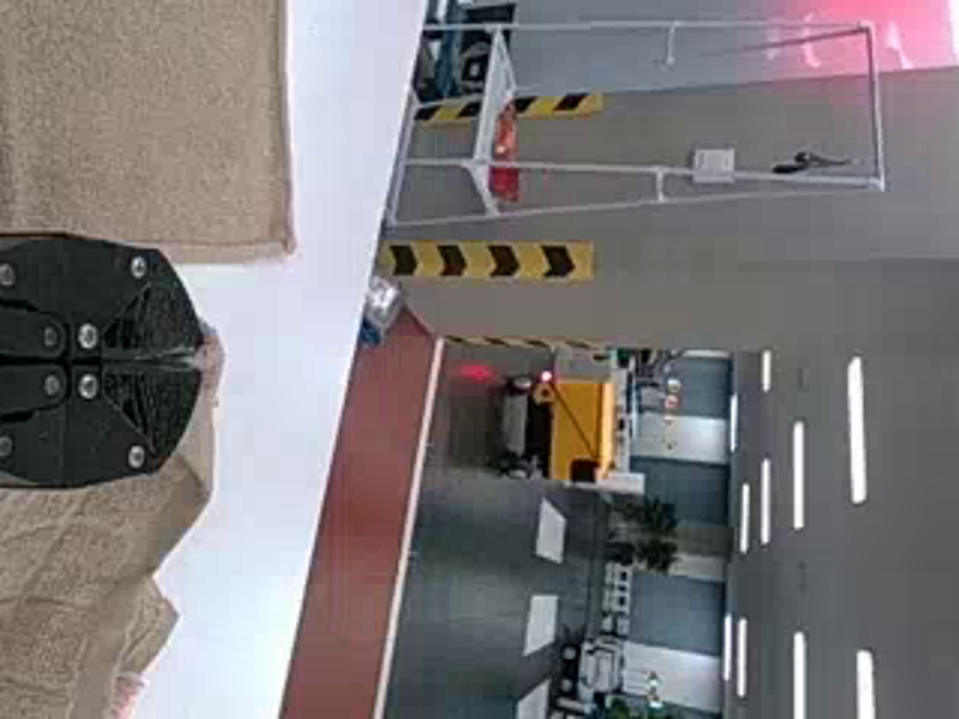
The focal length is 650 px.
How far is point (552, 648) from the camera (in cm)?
759.3
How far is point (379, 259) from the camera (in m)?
2.437
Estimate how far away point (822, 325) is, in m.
2.294
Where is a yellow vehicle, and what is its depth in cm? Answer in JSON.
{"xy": [558, 411], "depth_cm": 460.8}
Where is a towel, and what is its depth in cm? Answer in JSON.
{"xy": [82, 118], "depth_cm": 26.8}
